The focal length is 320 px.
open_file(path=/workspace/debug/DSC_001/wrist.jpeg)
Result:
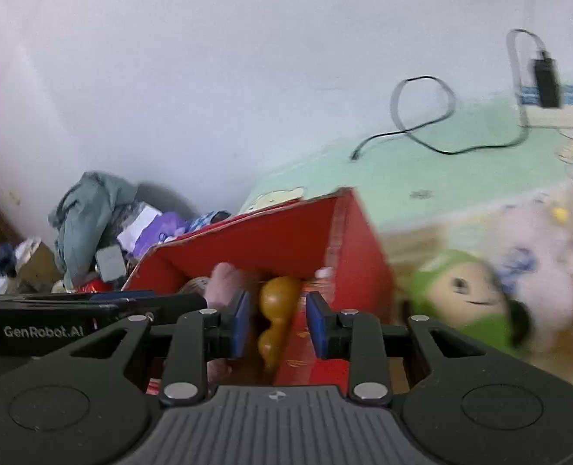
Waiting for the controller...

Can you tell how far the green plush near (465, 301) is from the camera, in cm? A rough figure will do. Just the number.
19
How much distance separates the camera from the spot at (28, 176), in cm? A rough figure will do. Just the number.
110
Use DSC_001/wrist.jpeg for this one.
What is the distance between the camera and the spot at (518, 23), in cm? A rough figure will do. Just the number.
38
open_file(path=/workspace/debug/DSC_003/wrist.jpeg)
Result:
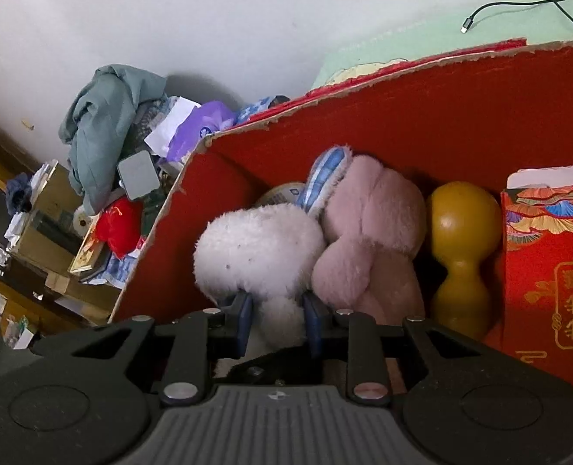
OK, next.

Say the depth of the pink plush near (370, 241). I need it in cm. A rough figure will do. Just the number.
16
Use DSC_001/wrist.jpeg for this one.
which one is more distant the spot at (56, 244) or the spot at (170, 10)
spot at (56, 244)
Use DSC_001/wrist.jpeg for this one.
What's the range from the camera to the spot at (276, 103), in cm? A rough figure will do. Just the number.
64
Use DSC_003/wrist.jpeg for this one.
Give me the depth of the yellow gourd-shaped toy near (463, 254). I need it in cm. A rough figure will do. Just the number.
17
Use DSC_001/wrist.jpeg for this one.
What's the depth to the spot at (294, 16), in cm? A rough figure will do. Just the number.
50
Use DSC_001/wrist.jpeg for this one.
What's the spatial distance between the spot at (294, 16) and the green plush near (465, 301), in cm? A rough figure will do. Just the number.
55
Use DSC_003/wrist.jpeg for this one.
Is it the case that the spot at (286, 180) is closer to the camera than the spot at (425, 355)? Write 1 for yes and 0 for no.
0
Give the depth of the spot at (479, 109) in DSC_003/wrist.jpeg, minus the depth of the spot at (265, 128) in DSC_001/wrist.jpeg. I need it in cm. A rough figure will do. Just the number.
-54
